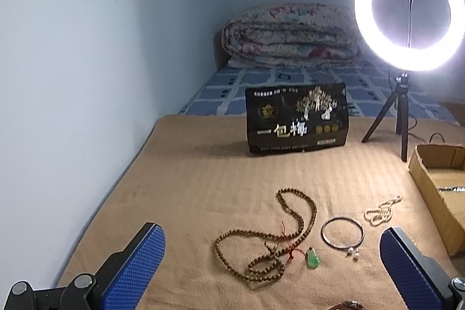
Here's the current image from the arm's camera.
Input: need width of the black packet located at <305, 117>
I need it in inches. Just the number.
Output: 6.0
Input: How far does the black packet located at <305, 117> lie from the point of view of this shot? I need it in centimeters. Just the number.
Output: 58.4
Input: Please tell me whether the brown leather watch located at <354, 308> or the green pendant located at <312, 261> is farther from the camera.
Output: green pendant
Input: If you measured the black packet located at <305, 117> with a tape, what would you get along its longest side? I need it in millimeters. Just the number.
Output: 238
